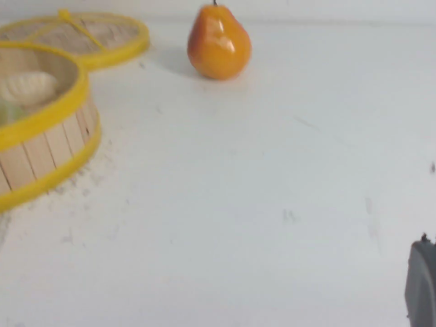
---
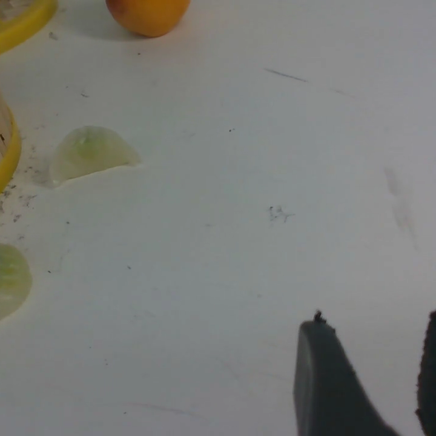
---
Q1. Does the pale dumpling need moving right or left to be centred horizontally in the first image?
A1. right

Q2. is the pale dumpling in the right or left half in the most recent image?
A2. left

